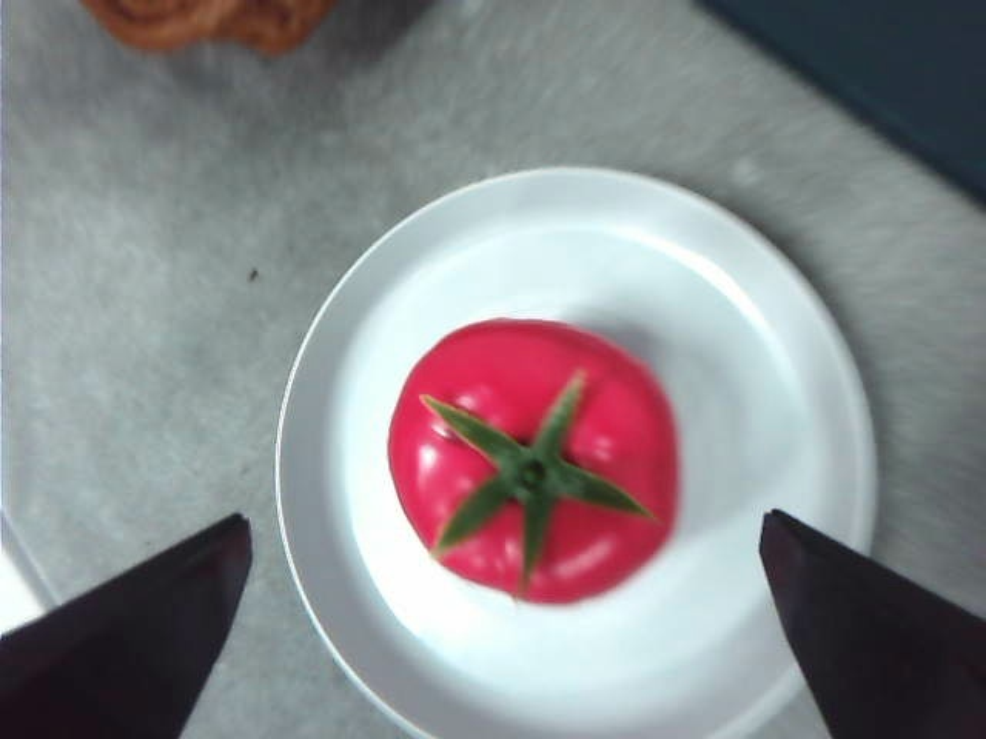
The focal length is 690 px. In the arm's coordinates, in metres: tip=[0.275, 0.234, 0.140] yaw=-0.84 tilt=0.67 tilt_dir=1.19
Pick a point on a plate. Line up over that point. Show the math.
Plate: pixel (316, 401)
Going straight down, the gripper lands at: (571, 531)
Gap right in the image ≈ -0.103 m
Gap up in the image ≈ 0.043 m
Image right, in the arm's axes = (cos(yaw), sin(yaw)) = (cos(-0.84), sin(-0.84)) = (0.667, -0.745)
Image up, in the arm's axes = (-sin(yaw), cos(yaw)) = (0.745, 0.667)
Move = gap right · image right + gap up · image up = -0.103 · (0.667, -0.745) + 0.043 · (0.745, 0.667) = (-0.037, 0.105) m
New position = tip + move = (0.275, 0.234) + (-0.037, 0.105) = (0.238, 0.339) m
Length of the move = √((-0.037)² + 0.105²) = 0.111 m
Lined up already (within 0.02 m)? 0.111 ≥ 0.02, so no
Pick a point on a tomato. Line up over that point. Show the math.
Tomato: pixel (535, 459)
Going straight down, the gripper lands at: (571, 531)
Gap right in the image ≈ -0.008 m
Gap up in the image ≈ 0.017 m
Image right, in the arm's axes = (cos(yaw), sin(yaw)) = (cos(-0.84), sin(-0.84)) = (0.667, -0.745)
Image up, in the arm's axes = (-sin(yaw), cos(yaw)) = (0.745, 0.667)
Move = gap right · image right + gap up · image up = -0.008 · (0.667, -0.745) + 0.017 · (0.745, 0.667) = (0.007, 0.017) m
New position = tip + move = (0.275, 0.234) + (0.007, 0.017) = (0.282, 0.251) m
Length of the move = √(0.007² + 0.017²) = 0.018 m
Lined up already (within 0.02 m)? 0.018 < 0.02, so yes
